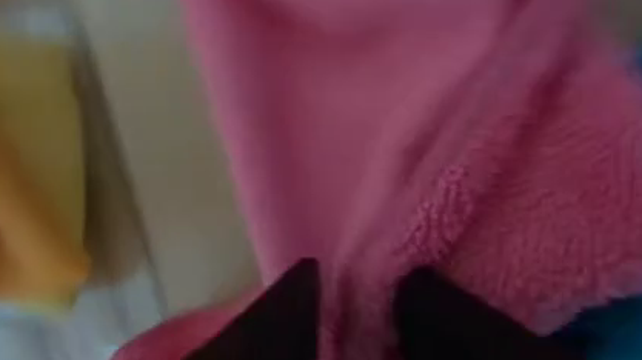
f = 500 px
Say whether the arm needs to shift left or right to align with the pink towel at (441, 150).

Right.

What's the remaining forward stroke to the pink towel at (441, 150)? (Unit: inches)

Approx. 0.4 in.

